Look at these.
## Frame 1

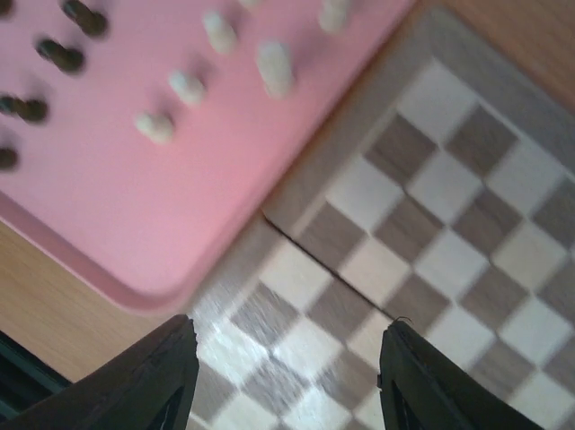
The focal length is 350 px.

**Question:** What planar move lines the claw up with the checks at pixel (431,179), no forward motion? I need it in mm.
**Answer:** right: 74, then up: 7

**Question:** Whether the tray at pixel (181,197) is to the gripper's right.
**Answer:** No.

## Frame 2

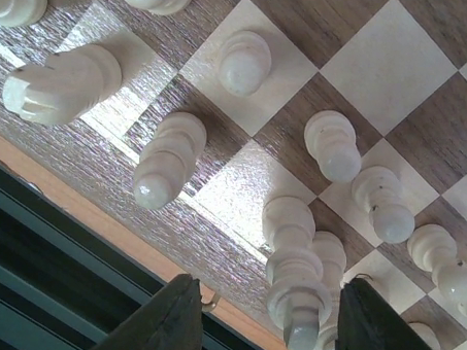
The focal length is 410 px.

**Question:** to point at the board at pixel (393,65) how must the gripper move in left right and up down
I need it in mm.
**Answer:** right: 35, then up: 44

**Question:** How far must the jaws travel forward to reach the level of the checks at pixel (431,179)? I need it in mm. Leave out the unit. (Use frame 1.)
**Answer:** 109

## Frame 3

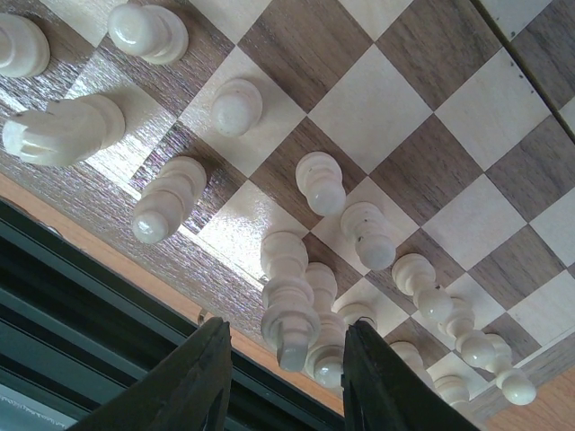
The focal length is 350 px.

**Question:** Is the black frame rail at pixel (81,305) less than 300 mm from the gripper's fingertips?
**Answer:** Yes.

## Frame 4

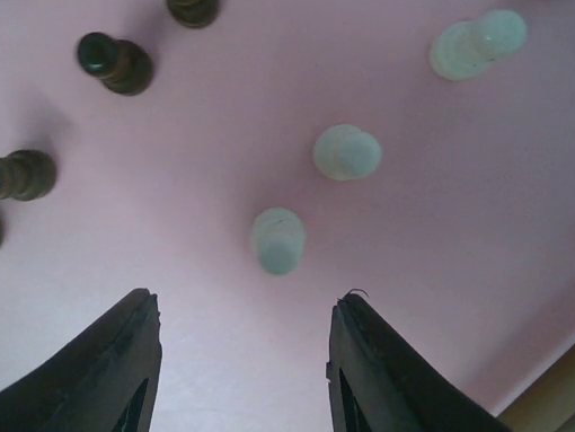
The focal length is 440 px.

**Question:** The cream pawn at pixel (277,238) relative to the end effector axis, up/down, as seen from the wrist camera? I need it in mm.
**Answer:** up: 8

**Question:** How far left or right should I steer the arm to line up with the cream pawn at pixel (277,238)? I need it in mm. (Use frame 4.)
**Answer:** right: 7

